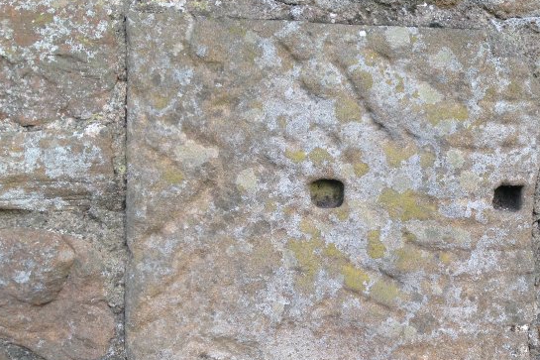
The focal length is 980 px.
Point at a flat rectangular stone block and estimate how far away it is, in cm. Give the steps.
Pixel: (325, 236)
Endpoints: (129, 162), (530, 236)
Apparent span = sqrt((530 - 129)^2 + (236 - 162)^2) = 408 px
True span: about 36.0 cm
Depth = focal length * true span / apparent span = 980 * 36.0 / 408 = 86.5 cm
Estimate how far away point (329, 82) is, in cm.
85.6
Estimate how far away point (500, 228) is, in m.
0.87
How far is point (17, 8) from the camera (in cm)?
84.9
